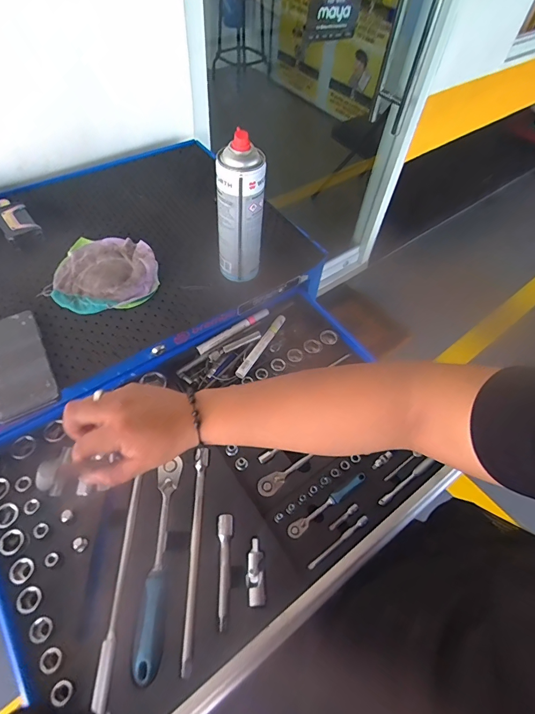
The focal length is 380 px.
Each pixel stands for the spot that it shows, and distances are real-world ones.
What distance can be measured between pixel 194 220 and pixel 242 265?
0.616ft

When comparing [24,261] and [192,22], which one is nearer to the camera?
[24,261]

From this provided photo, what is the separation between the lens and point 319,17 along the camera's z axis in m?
0.97

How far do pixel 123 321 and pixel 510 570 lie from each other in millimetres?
519

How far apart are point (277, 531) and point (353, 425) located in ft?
0.65

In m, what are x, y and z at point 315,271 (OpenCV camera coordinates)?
(0.087, -0.153, 0.682)

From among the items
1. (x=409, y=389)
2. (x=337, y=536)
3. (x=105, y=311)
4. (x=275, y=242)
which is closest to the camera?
(x=409, y=389)

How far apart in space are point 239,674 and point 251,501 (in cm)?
17.5

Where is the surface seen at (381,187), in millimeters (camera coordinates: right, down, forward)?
(487, -723, 1617)

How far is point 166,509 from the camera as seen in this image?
50.3 centimetres

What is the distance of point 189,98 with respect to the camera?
0.83m

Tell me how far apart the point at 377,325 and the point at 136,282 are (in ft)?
5.10

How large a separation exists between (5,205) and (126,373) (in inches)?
15.03

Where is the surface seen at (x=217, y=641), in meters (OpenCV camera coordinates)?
(-0.055, 0.313, 0.429)

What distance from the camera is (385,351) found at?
199.9 cm

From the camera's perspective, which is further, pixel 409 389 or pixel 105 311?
pixel 105 311

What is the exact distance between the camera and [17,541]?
0.47m

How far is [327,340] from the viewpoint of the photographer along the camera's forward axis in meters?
0.66

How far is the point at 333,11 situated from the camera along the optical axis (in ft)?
3.07

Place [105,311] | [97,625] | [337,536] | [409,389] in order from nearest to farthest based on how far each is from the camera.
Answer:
1. [409,389]
2. [97,625]
3. [337,536]
4. [105,311]

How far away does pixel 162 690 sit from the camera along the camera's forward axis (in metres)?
0.40

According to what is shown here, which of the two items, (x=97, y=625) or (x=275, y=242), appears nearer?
(x=97, y=625)

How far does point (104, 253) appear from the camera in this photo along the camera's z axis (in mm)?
614
